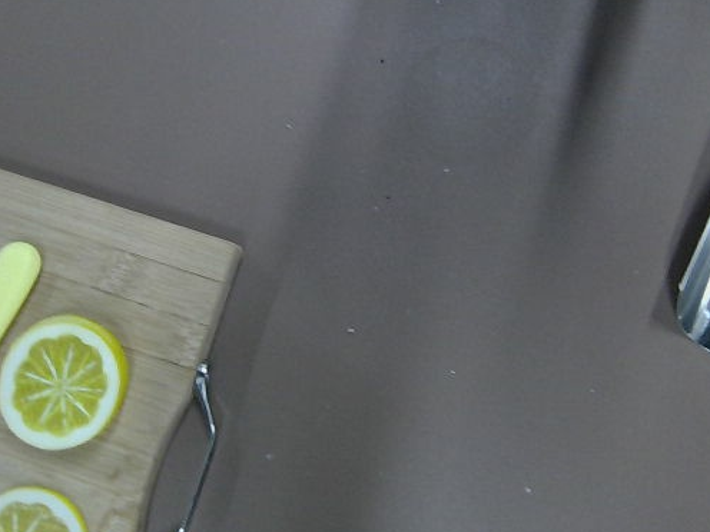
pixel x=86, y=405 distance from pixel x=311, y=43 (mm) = 214
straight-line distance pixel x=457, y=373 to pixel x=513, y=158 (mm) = 115
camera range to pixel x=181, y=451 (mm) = 339
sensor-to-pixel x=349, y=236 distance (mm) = 344
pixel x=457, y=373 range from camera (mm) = 337
